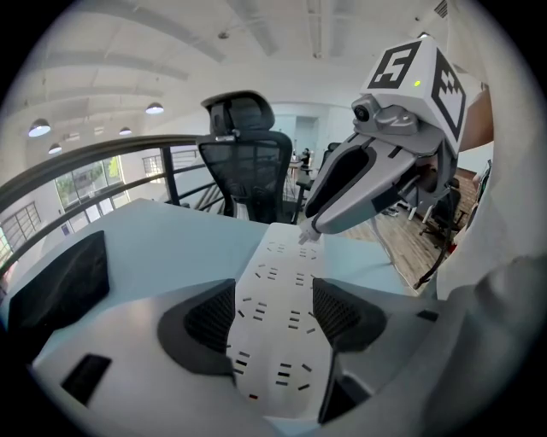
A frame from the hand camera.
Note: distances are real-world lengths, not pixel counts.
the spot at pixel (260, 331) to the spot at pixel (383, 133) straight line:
196 millimetres
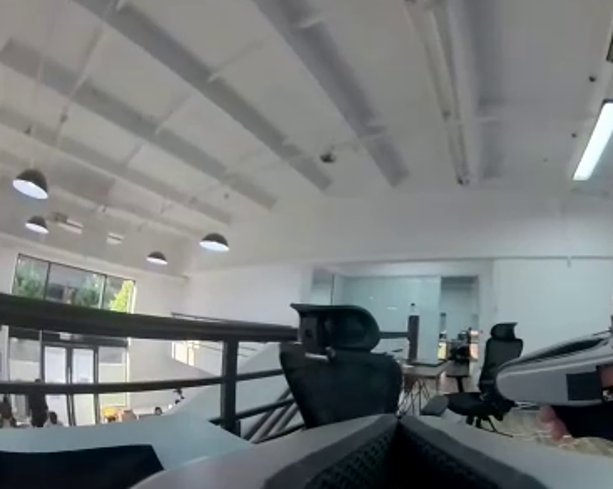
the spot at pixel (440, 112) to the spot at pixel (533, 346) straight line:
3205 millimetres
